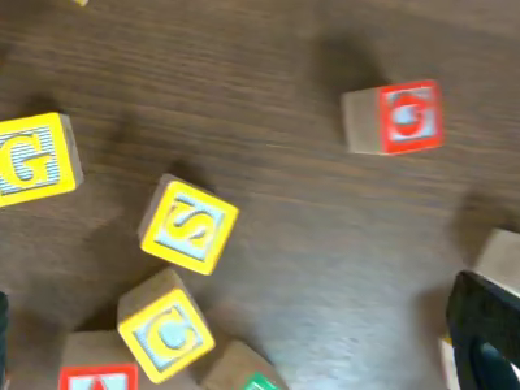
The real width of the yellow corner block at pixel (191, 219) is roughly 3.3 centimetres.
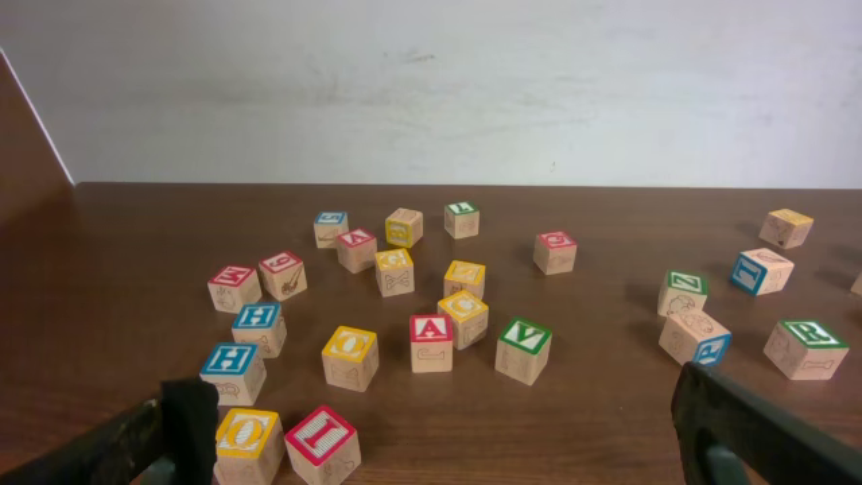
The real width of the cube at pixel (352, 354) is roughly 4.1 centimetres.
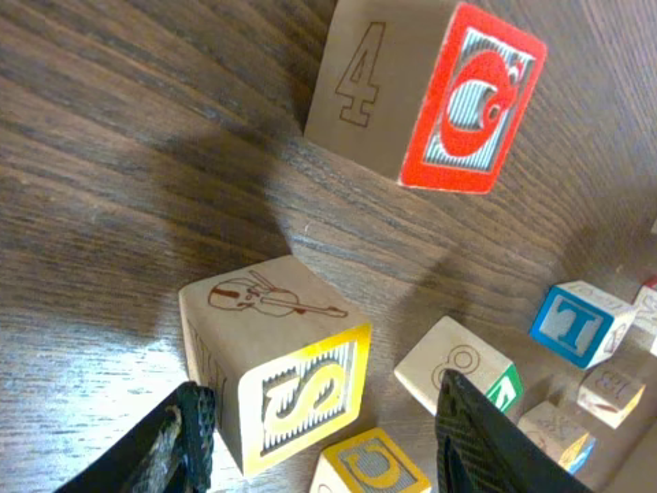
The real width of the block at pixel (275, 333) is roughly 3.4 centimetres.
